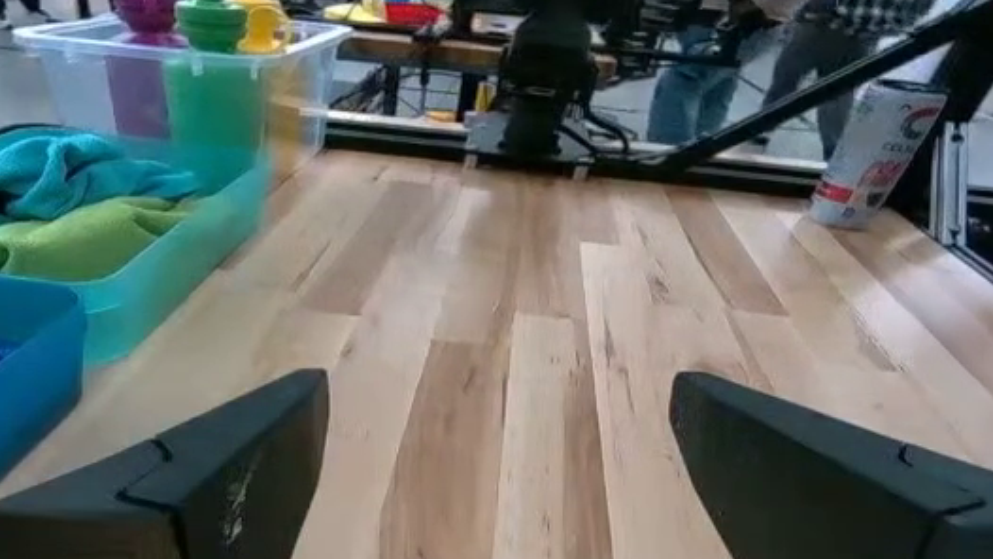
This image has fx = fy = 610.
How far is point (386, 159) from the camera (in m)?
0.740
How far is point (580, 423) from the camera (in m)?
0.369
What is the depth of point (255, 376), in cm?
38.0
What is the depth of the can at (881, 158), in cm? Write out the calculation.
Physical size ≈ 7.6 cm
Edges: (844, 134), (903, 172)
Size in pixels = √((903 - 844)² + (172 - 134)²) = 70 px
Depth = focal length · physical size / size in pixels = 610 · 7.6 / 70 = 66.2 cm
